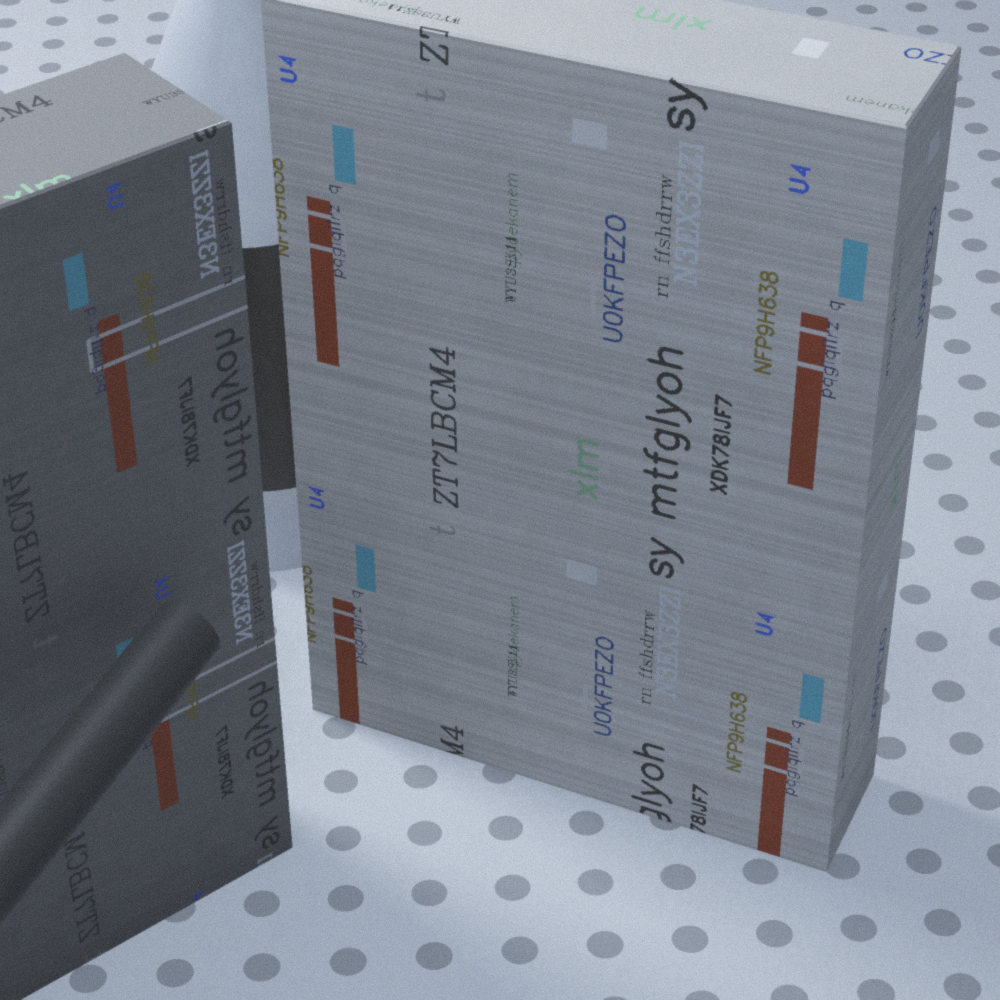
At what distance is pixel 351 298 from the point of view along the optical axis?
2.514 feet

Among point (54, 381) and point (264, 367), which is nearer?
point (54, 381)

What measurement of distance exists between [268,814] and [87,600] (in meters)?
0.136

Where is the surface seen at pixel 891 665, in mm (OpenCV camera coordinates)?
(148, 63, 907)

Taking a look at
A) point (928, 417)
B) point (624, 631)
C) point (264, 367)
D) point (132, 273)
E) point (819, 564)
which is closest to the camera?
point (132, 273)

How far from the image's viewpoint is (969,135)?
1234 mm

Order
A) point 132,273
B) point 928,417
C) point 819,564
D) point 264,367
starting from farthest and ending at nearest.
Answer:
point 928,417, point 264,367, point 819,564, point 132,273

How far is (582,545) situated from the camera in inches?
30.85

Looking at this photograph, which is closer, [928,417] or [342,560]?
[342,560]

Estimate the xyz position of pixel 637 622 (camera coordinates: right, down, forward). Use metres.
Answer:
(0.045, 0.041, 0.793)

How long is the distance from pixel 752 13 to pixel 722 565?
17.4 cm

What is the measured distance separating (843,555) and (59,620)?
0.239 meters

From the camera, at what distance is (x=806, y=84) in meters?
0.666

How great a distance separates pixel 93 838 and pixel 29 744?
0.053 metres

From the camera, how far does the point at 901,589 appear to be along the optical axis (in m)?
0.943

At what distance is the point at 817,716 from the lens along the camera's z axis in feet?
2.565

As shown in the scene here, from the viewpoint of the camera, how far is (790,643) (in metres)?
0.769

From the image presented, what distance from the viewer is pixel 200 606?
74.4 centimetres

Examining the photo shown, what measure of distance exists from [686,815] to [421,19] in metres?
0.297

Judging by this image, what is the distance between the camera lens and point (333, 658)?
0.867m

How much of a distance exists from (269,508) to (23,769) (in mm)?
228

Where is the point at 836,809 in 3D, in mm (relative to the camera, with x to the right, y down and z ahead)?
(113, 104, 808)
